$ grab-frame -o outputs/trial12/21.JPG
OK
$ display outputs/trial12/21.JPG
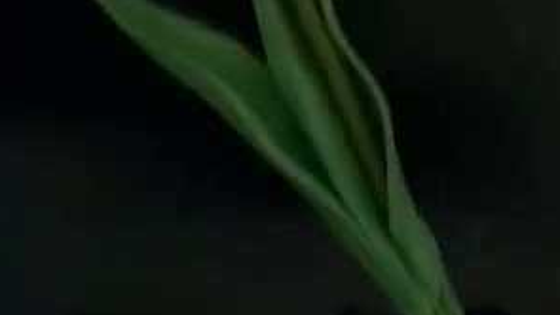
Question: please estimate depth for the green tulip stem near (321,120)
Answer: ~12.7 cm

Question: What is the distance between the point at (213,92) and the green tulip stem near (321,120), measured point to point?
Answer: ~2.2 cm

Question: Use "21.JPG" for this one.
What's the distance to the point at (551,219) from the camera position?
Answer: ~14.3 cm

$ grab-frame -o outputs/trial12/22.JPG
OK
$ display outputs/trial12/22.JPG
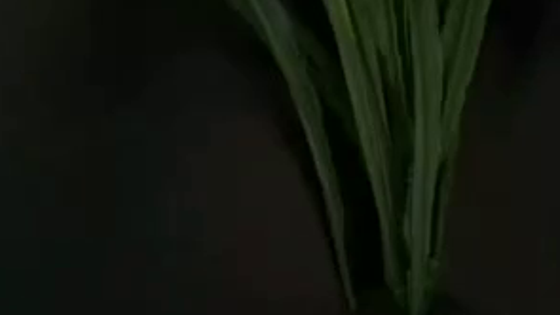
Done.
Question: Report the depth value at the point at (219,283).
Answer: ~10.7 cm

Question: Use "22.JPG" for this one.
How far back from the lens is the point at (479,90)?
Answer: ~12.1 cm

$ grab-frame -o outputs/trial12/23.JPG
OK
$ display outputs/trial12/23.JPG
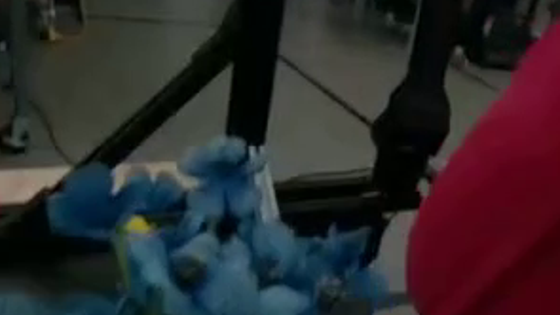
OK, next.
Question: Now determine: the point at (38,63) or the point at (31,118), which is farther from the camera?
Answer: The point at (38,63)

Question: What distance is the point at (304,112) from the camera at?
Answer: ~381.6 cm

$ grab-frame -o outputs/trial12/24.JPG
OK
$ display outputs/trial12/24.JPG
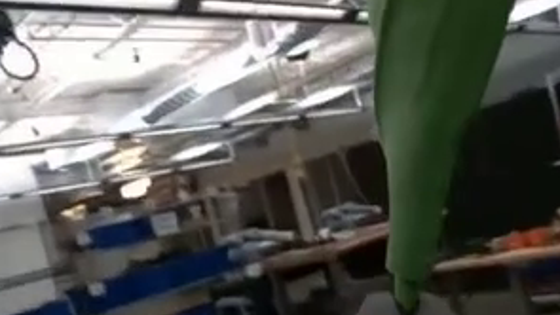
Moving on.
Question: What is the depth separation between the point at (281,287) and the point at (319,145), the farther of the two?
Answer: ~123.9 cm

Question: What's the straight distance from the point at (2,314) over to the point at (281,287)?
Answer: ~230.8 cm

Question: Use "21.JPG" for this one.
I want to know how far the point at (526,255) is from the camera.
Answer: ~14.4 cm

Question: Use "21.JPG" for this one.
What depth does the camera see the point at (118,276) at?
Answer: ~14.8 cm

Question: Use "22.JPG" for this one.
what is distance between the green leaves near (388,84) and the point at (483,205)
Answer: ~2.9 cm

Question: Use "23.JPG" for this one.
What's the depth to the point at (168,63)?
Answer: ~419.0 cm

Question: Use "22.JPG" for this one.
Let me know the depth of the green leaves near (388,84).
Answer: ~11.0 cm

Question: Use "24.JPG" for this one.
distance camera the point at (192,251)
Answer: ~562.4 cm

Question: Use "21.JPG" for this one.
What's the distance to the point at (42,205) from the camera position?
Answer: ~14.4 cm

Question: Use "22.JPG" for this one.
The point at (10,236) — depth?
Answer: ~11.1 cm

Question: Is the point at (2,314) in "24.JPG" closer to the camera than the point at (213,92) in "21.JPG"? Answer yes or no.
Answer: No

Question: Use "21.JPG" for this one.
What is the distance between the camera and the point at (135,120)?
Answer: ~13.9 cm

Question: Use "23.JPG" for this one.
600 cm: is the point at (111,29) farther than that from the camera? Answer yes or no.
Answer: No

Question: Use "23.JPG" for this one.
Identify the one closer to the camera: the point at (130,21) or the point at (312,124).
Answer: The point at (312,124)

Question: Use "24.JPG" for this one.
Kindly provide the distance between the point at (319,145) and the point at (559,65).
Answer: ~214.0 cm

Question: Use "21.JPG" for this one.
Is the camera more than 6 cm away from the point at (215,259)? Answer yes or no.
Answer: Yes

